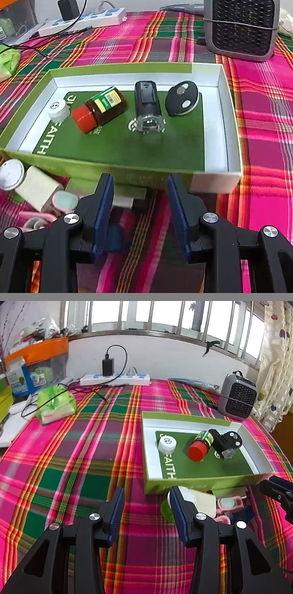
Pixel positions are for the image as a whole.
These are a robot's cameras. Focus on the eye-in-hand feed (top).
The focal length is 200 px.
Q: Is the white-lidded cream jar @ [10, 174] nearer the camera than the point at [31, 89], or is it the reverse?
A: The white-lidded cream jar @ [10, 174] is closer to the camera.
Q: distance the grey fan heater @ [242, 16] and the black oval fob @ [183, 103]
In metres, please.
A: Looks like 0.169 m.
Q: From the camera, how far is the point at [151, 97], in metres?
A: Around 0.213 m.
